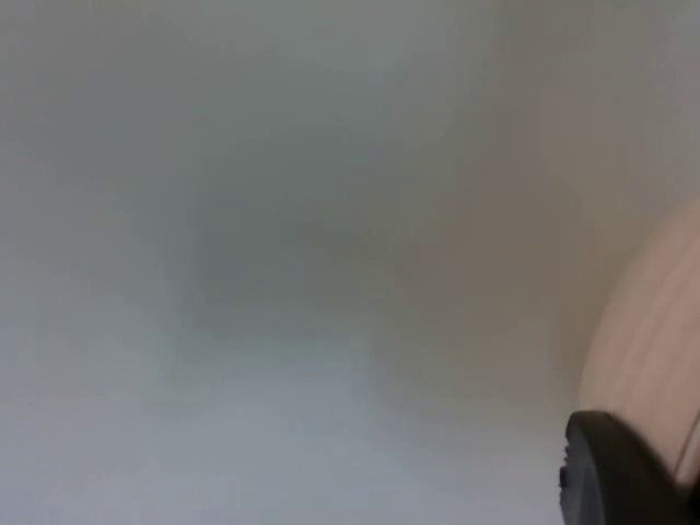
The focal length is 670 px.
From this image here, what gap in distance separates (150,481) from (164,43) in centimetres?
8.5

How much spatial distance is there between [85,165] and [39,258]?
1.8 centimetres

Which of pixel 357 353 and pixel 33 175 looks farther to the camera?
pixel 357 353

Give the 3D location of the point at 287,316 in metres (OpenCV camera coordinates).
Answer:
(-0.014, 0.009, 0.141)

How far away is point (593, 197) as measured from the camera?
0.554 feet

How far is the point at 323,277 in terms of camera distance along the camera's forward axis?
0.143 m

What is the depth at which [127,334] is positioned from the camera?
0.128 m

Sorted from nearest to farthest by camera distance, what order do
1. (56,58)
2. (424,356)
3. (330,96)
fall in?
(56,58), (330,96), (424,356)

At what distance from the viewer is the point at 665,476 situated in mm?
94

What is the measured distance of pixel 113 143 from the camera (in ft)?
0.388

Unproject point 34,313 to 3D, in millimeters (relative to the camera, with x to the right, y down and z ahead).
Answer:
(-57, 7, 120)

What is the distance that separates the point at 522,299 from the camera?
0.168 metres

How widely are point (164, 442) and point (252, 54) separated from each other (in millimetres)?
78

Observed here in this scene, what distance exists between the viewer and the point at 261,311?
0.454 ft

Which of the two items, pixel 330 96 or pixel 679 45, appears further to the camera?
pixel 679 45

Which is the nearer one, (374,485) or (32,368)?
(32,368)

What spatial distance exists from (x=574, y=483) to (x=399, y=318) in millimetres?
54

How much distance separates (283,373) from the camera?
14.4cm

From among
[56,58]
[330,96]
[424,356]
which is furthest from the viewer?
[424,356]

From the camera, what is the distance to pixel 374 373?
155 mm

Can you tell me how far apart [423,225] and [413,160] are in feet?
0.049

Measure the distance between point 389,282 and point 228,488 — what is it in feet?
0.187

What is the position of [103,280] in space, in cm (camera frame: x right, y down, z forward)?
(-4.6, 0.1, 12.3)
